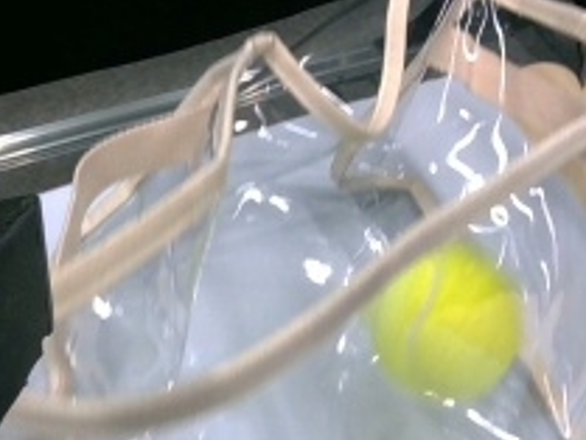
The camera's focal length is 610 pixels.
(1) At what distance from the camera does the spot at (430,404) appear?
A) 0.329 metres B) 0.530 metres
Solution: A
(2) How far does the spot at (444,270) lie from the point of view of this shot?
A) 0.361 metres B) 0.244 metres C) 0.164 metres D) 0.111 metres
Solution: A
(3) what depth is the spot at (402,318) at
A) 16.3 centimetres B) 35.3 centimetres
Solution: B
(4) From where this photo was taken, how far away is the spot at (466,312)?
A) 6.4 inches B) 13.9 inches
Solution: B
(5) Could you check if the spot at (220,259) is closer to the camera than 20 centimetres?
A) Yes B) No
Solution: B
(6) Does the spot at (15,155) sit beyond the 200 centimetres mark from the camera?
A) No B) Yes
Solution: A
